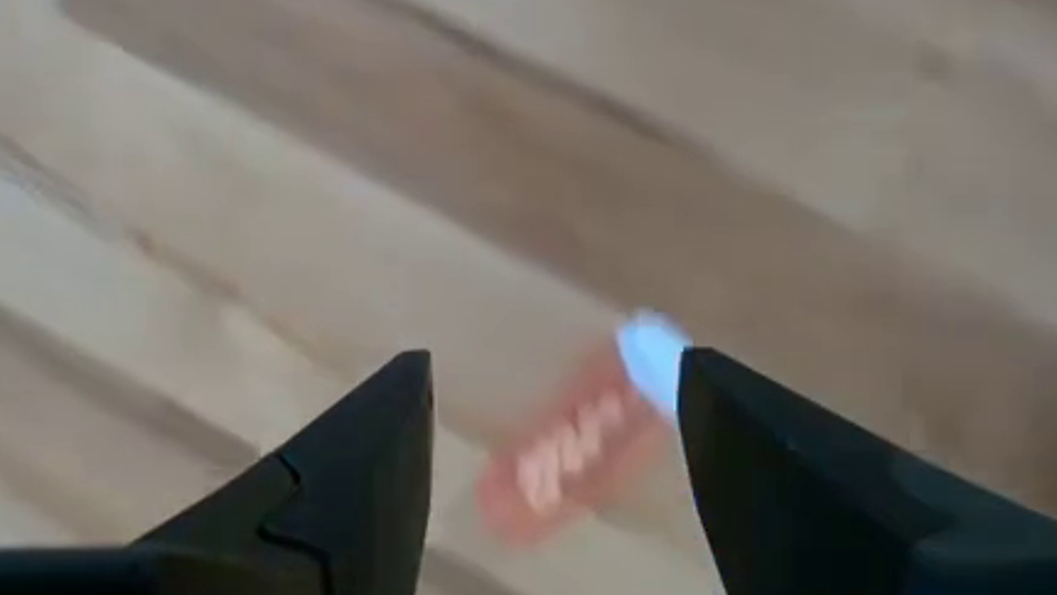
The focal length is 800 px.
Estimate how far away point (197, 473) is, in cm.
23.7
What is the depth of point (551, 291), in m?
0.20
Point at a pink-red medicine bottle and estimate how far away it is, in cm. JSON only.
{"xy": [571, 451], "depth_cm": 21.0}
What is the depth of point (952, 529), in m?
0.06
